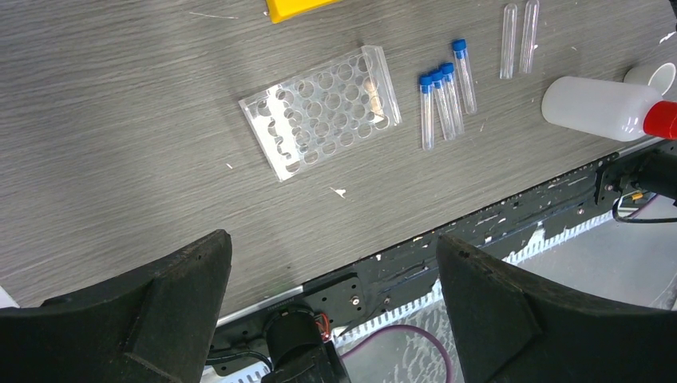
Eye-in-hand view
Question: Measuring the gap starting at the lid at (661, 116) and ending at the gripper, which direction would the ruler point, from the camera's view, left or right?
Answer: left

Question: Which direction of camera yaw, right or left, would take the lid farther from the middle of the image?
Answer: left

Question: In a horizontally flipped, selfie-style version of this photo, is the white squeeze bottle at (616, 111) on the left or right?
Answer: left

